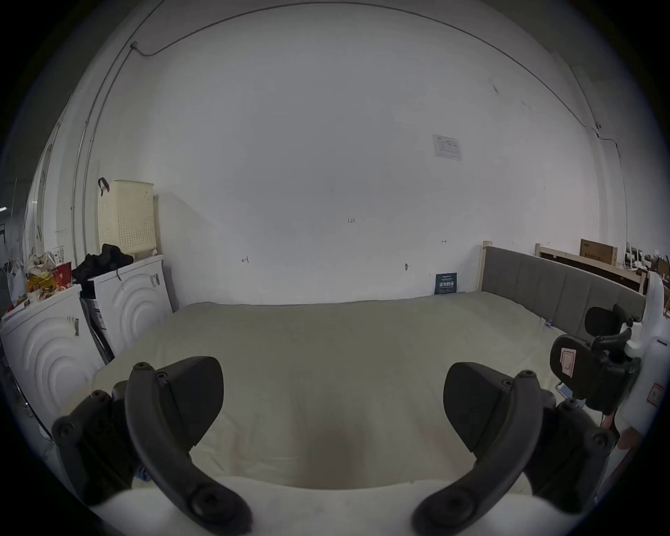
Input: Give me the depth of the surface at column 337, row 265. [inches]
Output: 45.0 inches
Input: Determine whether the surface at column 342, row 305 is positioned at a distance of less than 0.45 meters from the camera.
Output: no
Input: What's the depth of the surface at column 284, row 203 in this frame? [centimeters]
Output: 105.3 centimeters
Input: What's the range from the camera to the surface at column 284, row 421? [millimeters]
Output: 370 millimeters
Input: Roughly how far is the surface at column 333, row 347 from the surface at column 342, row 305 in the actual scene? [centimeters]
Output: 42.1 centimeters
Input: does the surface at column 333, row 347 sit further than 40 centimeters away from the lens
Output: yes
